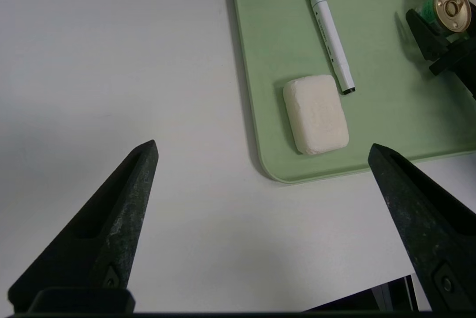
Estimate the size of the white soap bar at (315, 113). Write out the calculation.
True span ≈ 8.4 cm
Opposite edges: (306, 77), (325, 151)
Apparent span = √((325 - 306)² + (151 - 77)²) = 76 px
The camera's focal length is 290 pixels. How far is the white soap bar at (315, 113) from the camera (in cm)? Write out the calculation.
Distance = focal length · true span / apparent span = 290 · 8.4 / 76 = 32.1 cm
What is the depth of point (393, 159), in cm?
10.8
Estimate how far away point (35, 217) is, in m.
0.247
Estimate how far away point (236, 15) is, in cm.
32.1
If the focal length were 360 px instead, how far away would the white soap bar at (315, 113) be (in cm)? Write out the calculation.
Distance = focal length · true span / apparent span = 360 · 8.4 / 76 = 39.8 cm
